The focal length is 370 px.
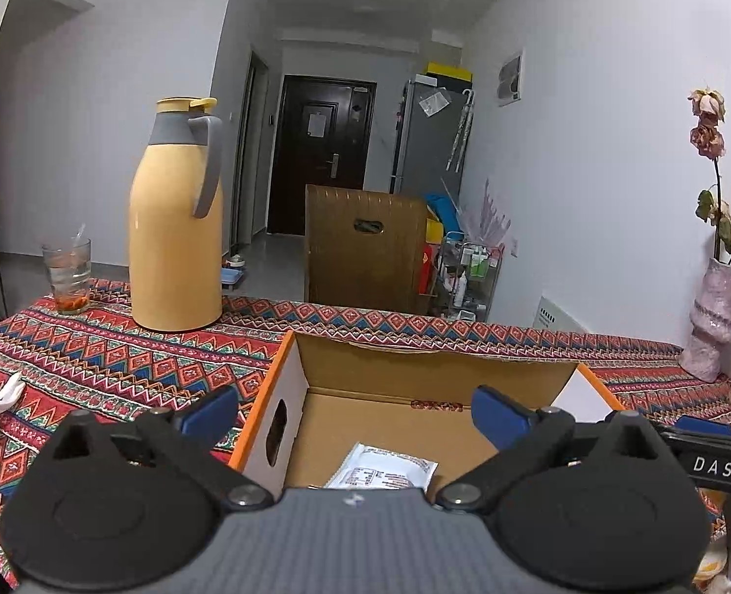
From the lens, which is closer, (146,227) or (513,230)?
(146,227)

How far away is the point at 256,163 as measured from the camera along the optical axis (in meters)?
3.71

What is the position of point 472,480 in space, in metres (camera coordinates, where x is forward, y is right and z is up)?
(0.065, 0.022, -0.037)

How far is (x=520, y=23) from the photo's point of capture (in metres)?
1.68

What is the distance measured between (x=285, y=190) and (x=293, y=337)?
14.874 ft

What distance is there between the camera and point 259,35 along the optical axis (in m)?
2.78

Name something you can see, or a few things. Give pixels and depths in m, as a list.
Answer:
- white snack packet (384, 471): 0.250 m

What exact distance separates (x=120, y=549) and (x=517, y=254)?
196.9cm

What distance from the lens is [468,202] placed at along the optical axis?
2.65 metres

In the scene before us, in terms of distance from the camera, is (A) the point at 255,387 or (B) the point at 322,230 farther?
(B) the point at 322,230

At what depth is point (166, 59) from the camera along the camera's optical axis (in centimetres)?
198.4

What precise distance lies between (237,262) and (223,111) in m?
1.26

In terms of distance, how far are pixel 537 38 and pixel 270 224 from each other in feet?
12.74

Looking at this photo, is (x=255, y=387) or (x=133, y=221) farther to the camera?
(x=133, y=221)

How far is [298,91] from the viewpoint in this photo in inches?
161.73

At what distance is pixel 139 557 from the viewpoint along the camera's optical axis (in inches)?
1.41

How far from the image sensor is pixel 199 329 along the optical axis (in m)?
0.47

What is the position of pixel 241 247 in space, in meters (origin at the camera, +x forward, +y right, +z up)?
(3.749, -1.331, 0.537)
